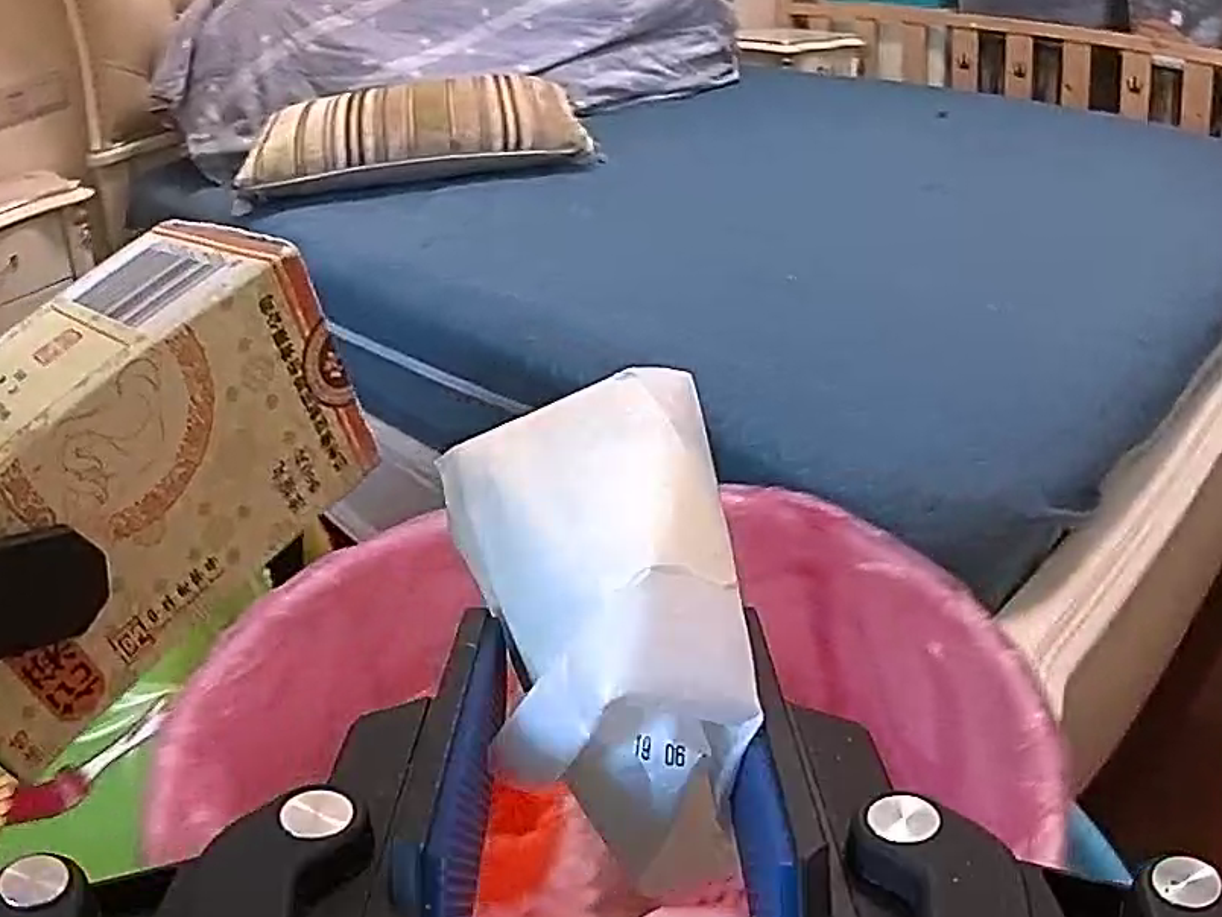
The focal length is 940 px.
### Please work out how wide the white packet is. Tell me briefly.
2.5 cm or so.

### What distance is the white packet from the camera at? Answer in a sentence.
It's roughly 11.1 cm from the lens.

